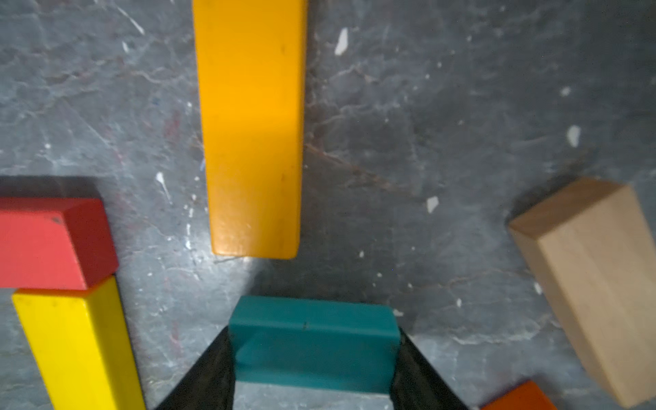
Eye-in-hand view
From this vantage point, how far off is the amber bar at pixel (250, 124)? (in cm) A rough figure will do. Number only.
7
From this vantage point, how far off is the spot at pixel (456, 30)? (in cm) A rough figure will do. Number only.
7
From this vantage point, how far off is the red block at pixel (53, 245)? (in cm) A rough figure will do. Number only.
8
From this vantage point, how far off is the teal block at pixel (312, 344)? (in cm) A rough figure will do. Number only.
8
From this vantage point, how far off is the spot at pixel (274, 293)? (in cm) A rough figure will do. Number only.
10
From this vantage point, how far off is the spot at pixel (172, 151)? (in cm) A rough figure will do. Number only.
8
